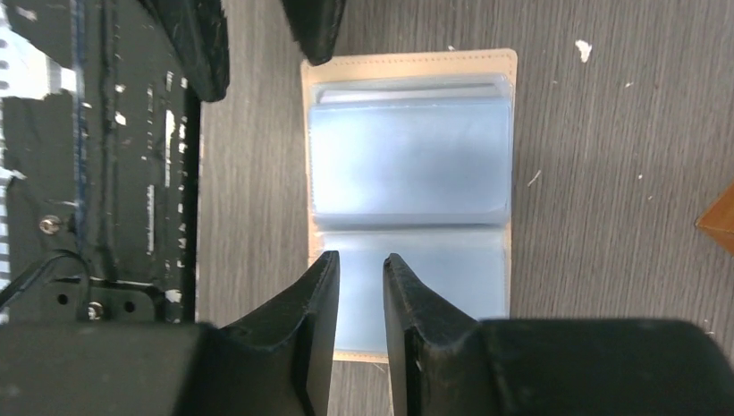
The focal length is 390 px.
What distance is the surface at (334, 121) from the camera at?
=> 18.6 cm
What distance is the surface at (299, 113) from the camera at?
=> 20.2 cm
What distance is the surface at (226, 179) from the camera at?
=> 20.9 cm
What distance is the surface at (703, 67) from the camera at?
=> 18.2 cm
